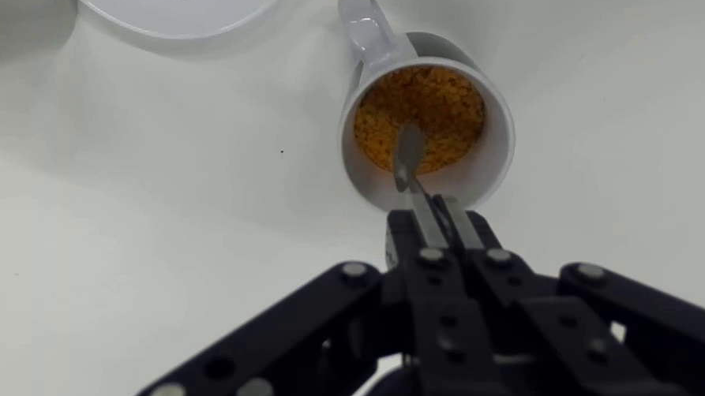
<question>is the surface at [323, 121] further away than 17 centimetres from cam
A) No
B) Yes</question>
<answer>B)</answer>
<question>Please report the distance between the lens and the surface at [289, 193].
A) 87.0 centimetres
B) 39.9 centimetres</question>
<answer>B)</answer>
<question>Which of the surface at [148, 356] and the surface at [674, 56] is at the greater distance from the camera?
A) the surface at [148, 356]
B) the surface at [674, 56]</question>
<answer>A)</answer>
<question>Camera-to-surface at [539, 168] range?
A) 19.5 centimetres
B) 38.1 centimetres
C) 74.5 centimetres
D) 145.9 centimetres</question>
<answer>B)</answer>
